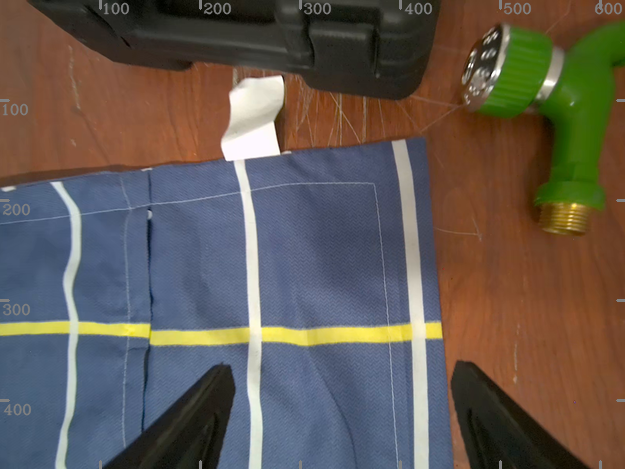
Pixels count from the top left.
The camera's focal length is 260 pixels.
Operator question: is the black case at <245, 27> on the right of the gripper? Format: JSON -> {"estimate": false}
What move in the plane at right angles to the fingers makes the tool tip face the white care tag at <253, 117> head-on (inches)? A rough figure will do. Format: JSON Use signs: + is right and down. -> {"right_in": -3, "down_in": -3}
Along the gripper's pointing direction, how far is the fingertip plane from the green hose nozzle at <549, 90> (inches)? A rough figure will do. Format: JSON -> {"estimate_in": 4}
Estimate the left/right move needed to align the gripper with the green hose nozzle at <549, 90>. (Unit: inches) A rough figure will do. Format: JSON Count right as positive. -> {"right_in": 4}
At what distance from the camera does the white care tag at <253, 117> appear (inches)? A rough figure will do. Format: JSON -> {"estimate_in": 7}
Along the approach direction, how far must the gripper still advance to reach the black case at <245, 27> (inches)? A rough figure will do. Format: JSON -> {"estimate_in": 5}
